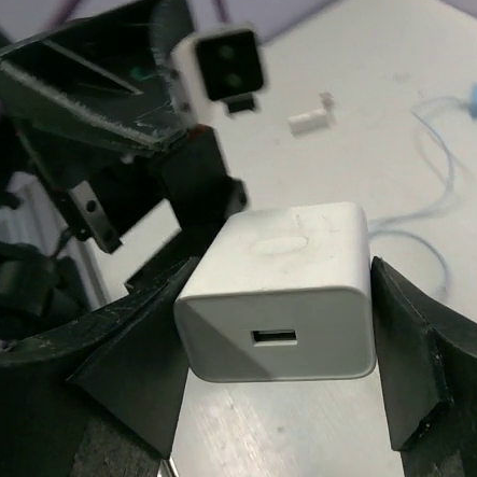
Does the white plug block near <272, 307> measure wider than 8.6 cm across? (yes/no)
No.
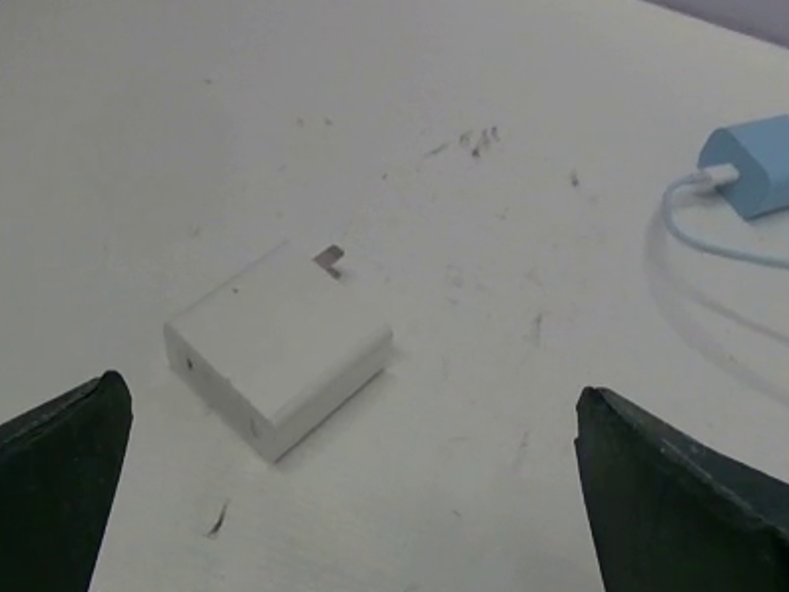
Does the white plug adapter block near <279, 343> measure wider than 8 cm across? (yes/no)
No.
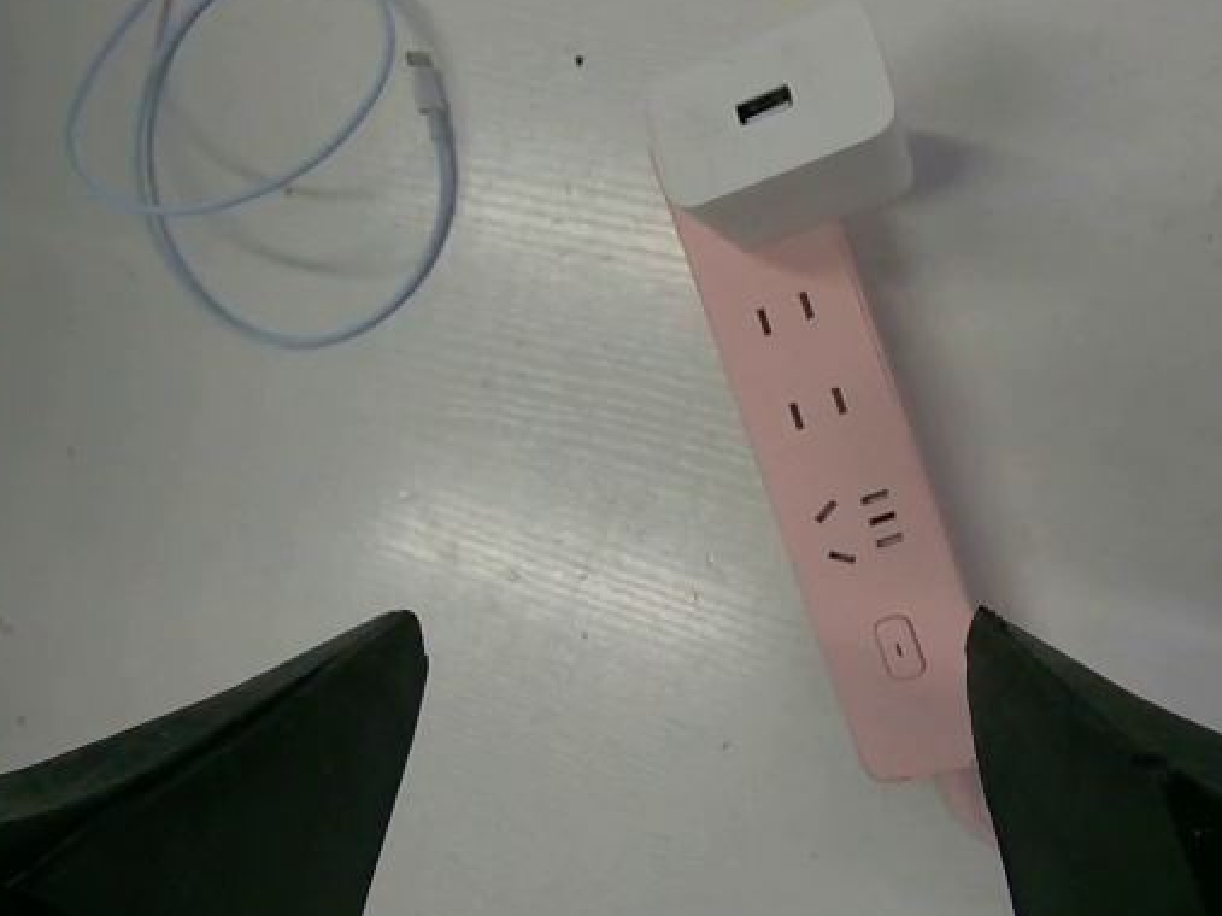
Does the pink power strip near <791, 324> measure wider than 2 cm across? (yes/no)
Yes.
